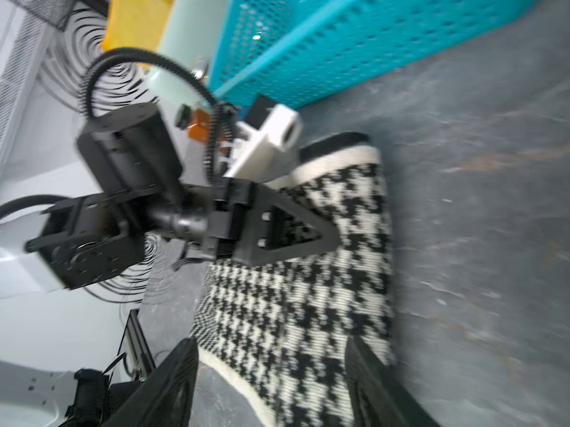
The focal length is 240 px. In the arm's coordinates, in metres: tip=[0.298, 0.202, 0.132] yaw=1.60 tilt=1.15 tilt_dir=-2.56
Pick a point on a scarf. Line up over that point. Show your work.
Scarf: pixel (306, 295)
Spot straight below the gripper: (409, 341)
Error right in the picture ≈ -0.057 m
Error up in the picture ≈ 0.031 m
Picture right, in the arm's axes = (cos(yaw), sin(yaw)) = (cos(1.60), sin(1.60)) = (-0.029, 1.000)
Picture up, in the arm's axes = (-sin(yaw), cos(yaw)) = (-1.000, -0.029)
Move = error right × picture right + error up × picture up = -0.057 × (-0.029, 1.000) + 0.031 × (-1.000, -0.029) = (-0.029, -0.058) m
New position = tip + move = (0.298, 0.202) + (-0.029, -0.058) = (0.269, 0.144) m
Length of the move = √((-0.029)² + (-0.058)²) = 0.065 m
Lined up to begin with (within 0.02 m)? 0.065 ≥ 0.02, so no
